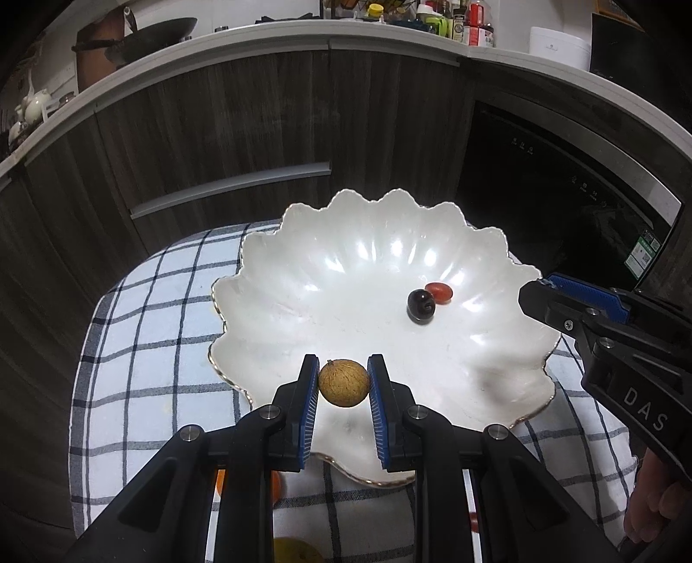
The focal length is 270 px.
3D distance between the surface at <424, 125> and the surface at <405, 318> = 62.5 cm.
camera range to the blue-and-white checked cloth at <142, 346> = 22.0 cm.
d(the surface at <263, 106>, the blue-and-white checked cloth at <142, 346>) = 55.0 cm.
